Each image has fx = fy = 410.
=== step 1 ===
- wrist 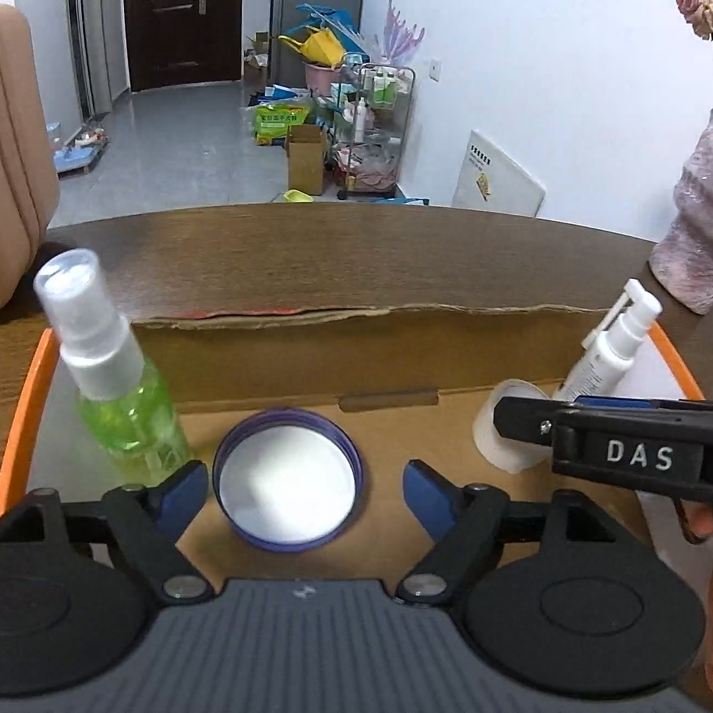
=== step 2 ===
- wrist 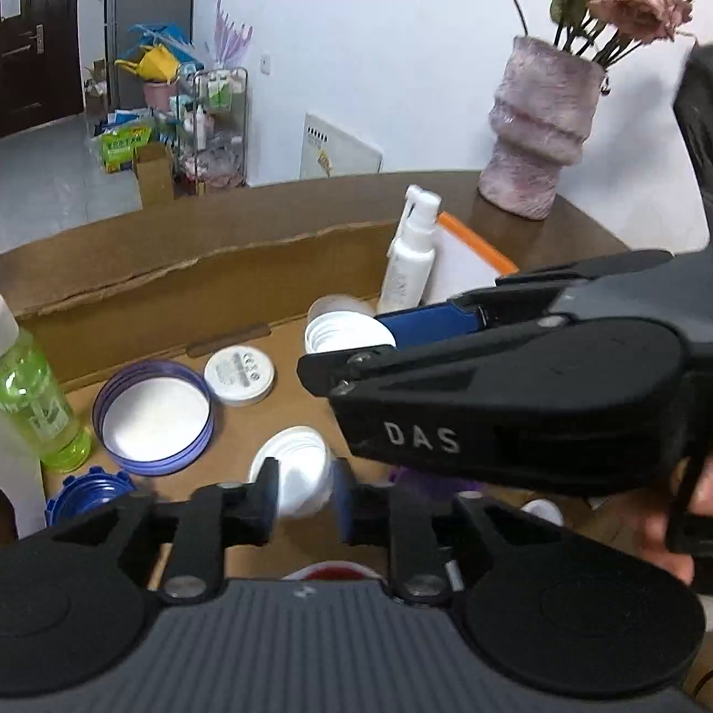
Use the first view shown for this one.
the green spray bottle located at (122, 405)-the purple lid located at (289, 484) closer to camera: the green spray bottle
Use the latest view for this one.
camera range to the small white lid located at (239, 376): 23 centimeters
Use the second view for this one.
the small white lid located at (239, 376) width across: 4 centimeters
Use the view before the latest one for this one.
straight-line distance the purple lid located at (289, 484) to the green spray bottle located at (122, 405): 9 centimeters
